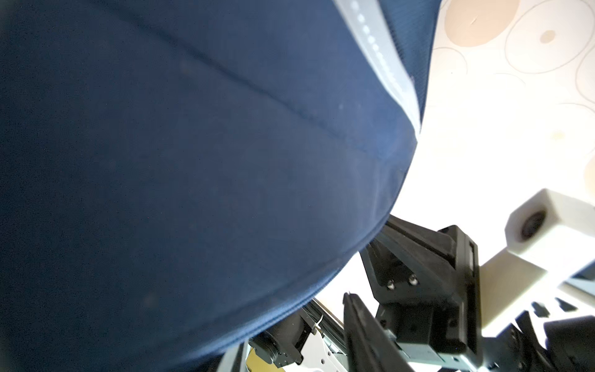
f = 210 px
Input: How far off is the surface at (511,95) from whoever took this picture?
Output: 38.9 cm
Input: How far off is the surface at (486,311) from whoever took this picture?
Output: 13.3 cm
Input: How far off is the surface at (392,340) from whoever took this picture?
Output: 15.5 cm
